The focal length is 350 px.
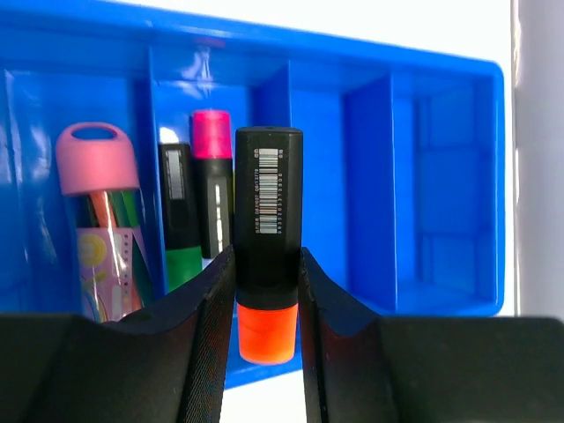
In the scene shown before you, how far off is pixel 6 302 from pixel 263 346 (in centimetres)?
15.0

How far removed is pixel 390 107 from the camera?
25.4 centimetres

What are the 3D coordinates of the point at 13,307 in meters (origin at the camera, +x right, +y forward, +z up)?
(-0.152, 0.194, -0.052)

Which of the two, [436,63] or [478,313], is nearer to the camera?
[436,63]

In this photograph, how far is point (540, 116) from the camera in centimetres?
40.1

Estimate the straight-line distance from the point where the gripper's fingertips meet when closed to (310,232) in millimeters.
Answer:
147

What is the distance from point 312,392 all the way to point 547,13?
0.503 metres

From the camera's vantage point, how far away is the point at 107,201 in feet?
0.643

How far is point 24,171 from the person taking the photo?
21.1 cm

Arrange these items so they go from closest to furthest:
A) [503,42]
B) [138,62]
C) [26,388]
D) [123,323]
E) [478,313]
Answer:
1. [26,388]
2. [123,323]
3. [138,62]
4. [478,313]
5. [503,42]

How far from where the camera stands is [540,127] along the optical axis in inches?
15.83

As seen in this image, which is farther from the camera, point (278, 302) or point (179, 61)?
point (179, 61)

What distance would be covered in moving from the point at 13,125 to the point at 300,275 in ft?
0.675

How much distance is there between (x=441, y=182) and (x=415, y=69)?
117 mm

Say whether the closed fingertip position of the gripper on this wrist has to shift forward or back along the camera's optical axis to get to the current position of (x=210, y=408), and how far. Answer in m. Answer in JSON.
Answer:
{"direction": "back", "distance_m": 0.060}

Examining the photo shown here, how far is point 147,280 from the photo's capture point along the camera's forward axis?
208 millimetres

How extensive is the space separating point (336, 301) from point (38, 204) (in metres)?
0.212

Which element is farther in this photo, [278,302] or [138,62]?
[138,62]

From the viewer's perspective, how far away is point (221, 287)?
4.09 inches

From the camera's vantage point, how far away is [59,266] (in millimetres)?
221

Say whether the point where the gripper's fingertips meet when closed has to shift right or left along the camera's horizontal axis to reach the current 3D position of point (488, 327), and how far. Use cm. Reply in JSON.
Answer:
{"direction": "right", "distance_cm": 2.6}

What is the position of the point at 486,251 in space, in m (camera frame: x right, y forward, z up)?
(0.167, 0.280, -0.028)

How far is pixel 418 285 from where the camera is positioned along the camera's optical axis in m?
0.331

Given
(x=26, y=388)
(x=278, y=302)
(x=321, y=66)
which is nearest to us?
(x=26, y=388)

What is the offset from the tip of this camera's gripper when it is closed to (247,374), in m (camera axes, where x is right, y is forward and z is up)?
(-0.013, 0.043, -0.072)

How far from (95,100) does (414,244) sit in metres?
0.298

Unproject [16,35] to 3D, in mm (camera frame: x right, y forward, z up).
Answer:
(-130, 167, 88)
